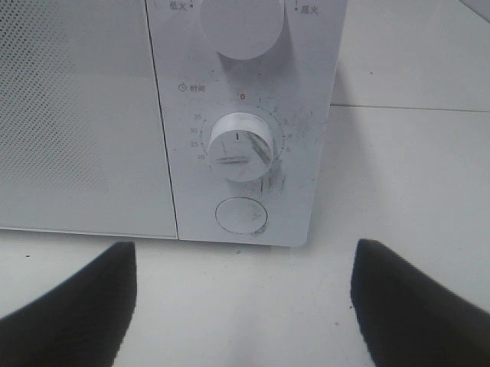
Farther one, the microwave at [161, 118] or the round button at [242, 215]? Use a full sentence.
Of the microwave at [161, 118] and the round button at [242, 215], the more remote from the camera is the round button.

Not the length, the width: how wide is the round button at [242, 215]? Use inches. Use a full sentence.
For the round button at [242, 215], the width is 1.4 inches.

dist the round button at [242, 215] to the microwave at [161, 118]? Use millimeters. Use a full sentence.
As the crow flies, the round button at [242, 215] to the microwave at [161, 118] is 88 millimeters.

